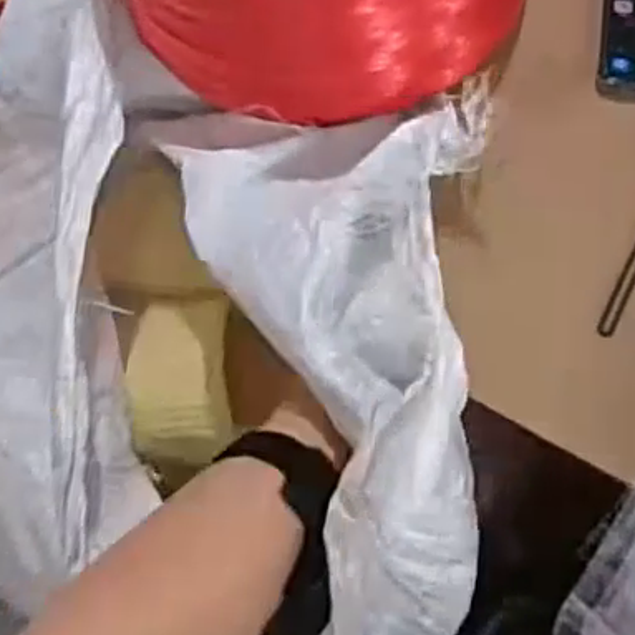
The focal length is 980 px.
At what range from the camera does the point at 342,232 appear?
0.502 meters

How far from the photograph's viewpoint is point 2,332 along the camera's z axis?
2.102 ft

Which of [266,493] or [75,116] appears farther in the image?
[75,116]

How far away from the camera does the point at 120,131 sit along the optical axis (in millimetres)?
607

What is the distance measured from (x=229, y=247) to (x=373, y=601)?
0.625 feet

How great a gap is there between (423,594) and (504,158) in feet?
0.778

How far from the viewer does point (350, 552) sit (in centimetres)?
45.6

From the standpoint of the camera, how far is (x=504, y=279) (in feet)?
1.698

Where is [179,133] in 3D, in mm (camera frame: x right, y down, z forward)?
(-88, -118, 621)

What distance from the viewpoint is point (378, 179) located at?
1.671ft

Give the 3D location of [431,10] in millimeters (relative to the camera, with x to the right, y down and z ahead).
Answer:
(67, -180, 555)

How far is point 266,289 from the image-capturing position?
1.646 ft

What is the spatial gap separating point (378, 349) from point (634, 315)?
5.09 inches

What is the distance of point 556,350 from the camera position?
19.50 inches

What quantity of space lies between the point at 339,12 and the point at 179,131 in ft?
0.458

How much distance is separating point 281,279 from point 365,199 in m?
0.060

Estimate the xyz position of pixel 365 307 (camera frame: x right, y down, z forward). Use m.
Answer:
(0.025, -0.006, 0.507)

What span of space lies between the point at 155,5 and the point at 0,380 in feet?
0.824

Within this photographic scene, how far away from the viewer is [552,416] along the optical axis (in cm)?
47.8
